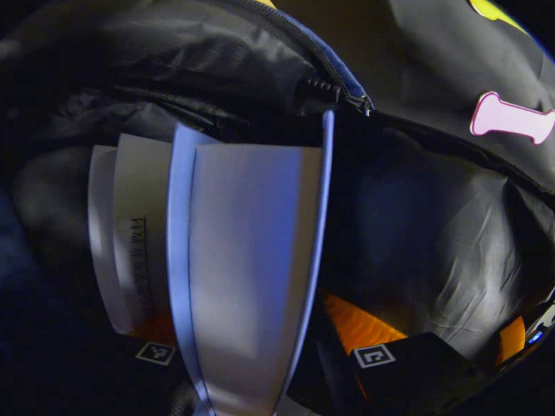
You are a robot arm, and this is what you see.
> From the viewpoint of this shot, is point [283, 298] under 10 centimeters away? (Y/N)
Y
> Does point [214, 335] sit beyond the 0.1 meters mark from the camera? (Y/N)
N
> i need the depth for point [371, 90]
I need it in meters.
Point [371, 90] sits about 0.284 meters away.
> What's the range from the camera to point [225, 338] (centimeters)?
Around 6.1 centimeters.
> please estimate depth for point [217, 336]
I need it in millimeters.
It's roughly 62 millimeters from the lens.
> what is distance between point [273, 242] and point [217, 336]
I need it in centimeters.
Approximately 4.4 centimeters.
